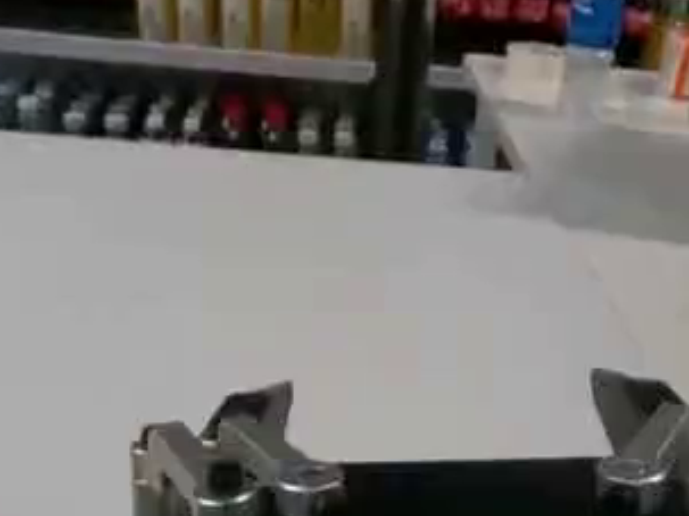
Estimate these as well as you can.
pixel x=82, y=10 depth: 1.41 m
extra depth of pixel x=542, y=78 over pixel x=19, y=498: 0.77 m
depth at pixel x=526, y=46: 1.15 m
